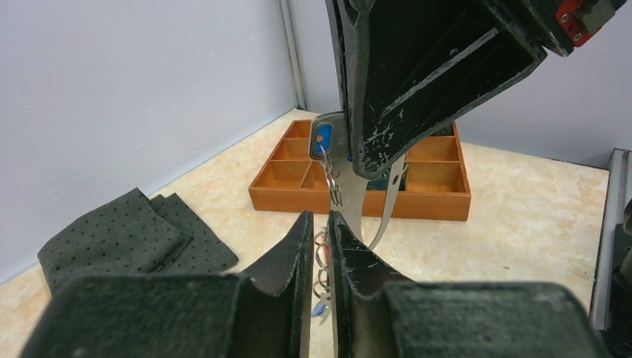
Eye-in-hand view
Guess how far the spot at pixel [376, 60] is from the lens.
1. 17.3 cm 2. 10.6 cm
-> 2. 10.6 cm
Guess how far the spot at pixel [465, 20] is from the lens.
1. 18.6 cm 2. 10.1 cm
-> 2. 10.1 cm
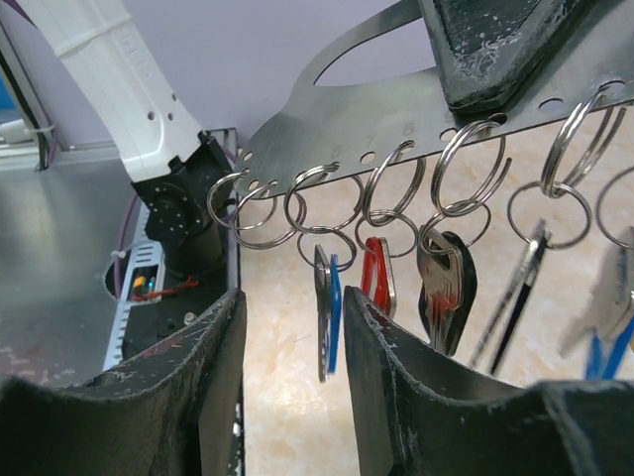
Guess how far the spot at pixel [17, 225] is from the lens.
1. 120.4 cm 2. 81.6 cm 3. 55.3 cm 4. 177.7 cm
-> 3. 55.3 cm
Guess how far the spot at pixel [249, 379] is from the lens.
1. 70.2 cm 2. 39.0 cm
-> 2. 39.0 cm
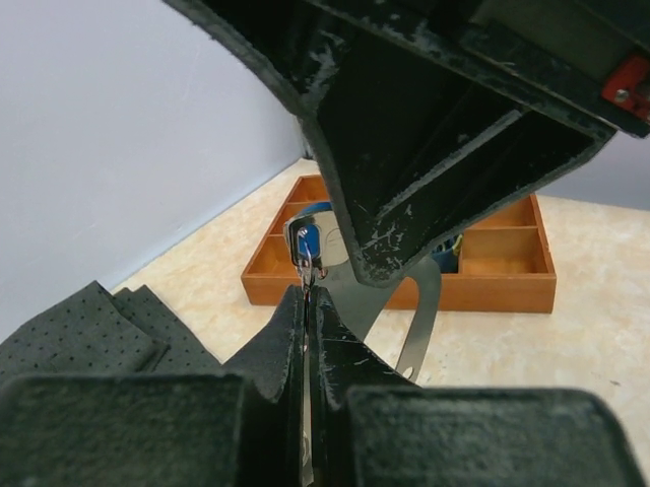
Guess how far the spot at pixel [239, 194] is from the lens.
1. 84.1 cm 2. 54.5 cm 3. 129.7 cm
-> 1. 84.1 cm
Guess how far the spot at pixel [207, 465] is from the lens.
1. 1.7 cm 2. 3.0 cm
-> 2. 3.0 cm
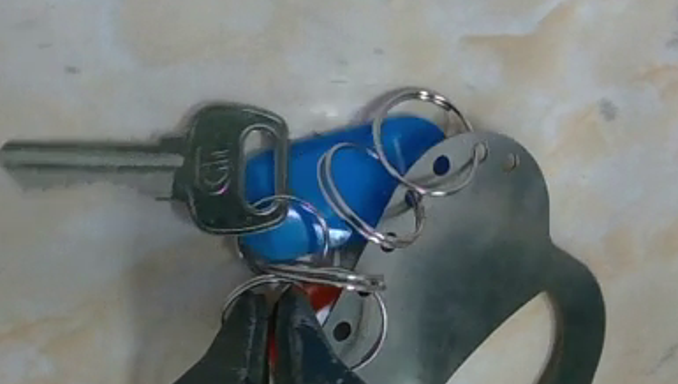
Guess how far the spot at pixel [515, 20] is from the lens.
1. 11.2 cm 2. 16.6 cm 3. 24.6 cm 4. 36.6 cm
-> 2. 16.6 cm
Guess how far the spot at pixel [235, 83] is from the lens.
1. 8.5 cm 2. 5.1 cm 3. 24.2 cm 4. 14.4 cm
-> 4. 14.4 cm
